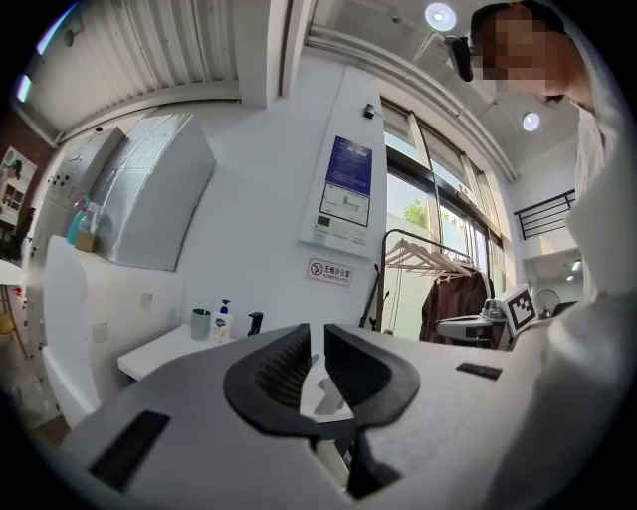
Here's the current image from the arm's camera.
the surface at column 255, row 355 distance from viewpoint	2.4 inches
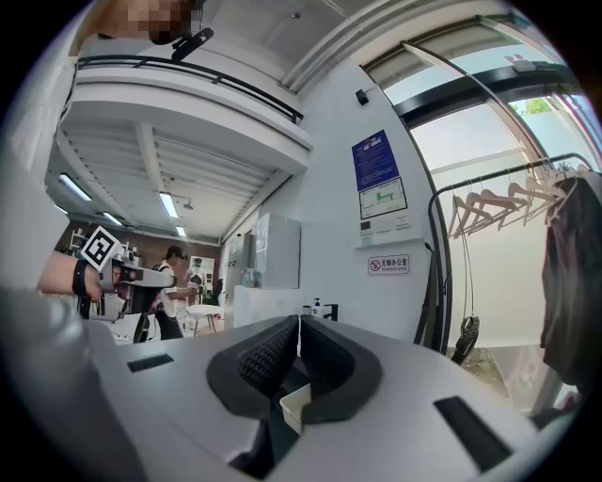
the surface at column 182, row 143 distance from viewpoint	52.3 inches
